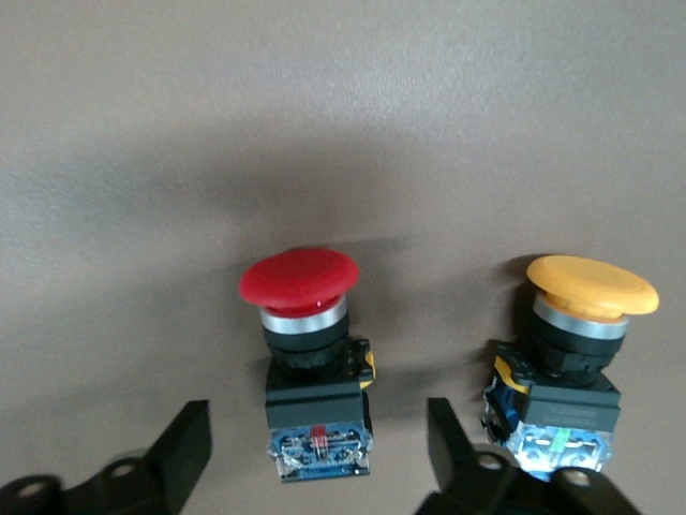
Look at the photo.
- Which is nearer to the camera, would you say: the red-capped button located at (298,282) or point (227,457)?
- the red-capped button located at (298,282)
- In this picture, how far from the camera is the orange-capped button located at (590,290)? Roughly is fine.
- about 131 millimeters
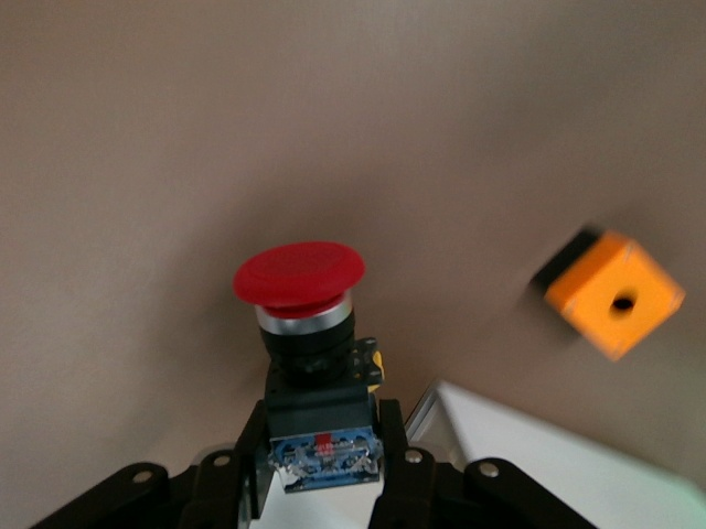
- Which is nearer to the camera, would you say: point (364,229) or the button located at (306,331)?
- the button located at (306,331)
- In this picture, how far from the camera is the orange box located at (613,293)? Roughly is fine.
- about 344 millimeters
